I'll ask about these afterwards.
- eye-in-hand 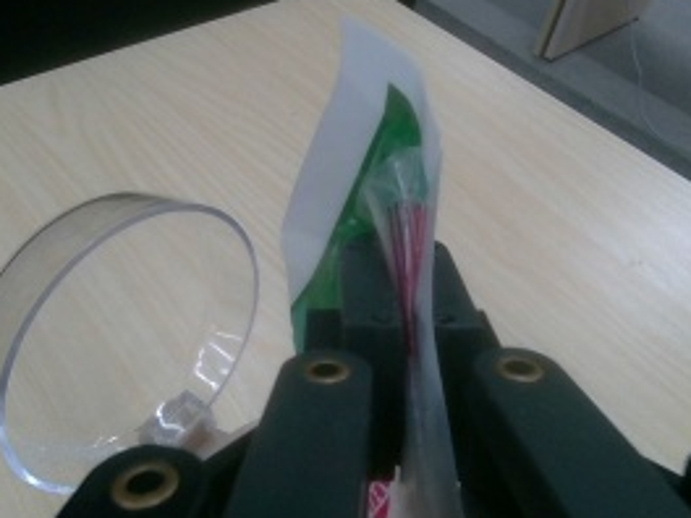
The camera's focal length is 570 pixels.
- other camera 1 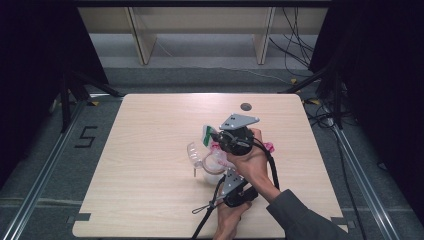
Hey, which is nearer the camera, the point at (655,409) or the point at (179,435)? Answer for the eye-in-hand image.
It looks like the point at (179,435) is nearer.
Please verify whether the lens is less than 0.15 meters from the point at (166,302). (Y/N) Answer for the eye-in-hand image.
N
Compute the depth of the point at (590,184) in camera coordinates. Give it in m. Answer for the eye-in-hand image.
About 0.425 meters from the camera.
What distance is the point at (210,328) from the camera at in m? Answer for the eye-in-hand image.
Somewhere near 0.174 meters.
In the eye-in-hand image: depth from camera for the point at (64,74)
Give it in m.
Roughly 0.440 meters from the viewpoint.
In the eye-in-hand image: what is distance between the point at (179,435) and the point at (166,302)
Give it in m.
About 0.162 meters.
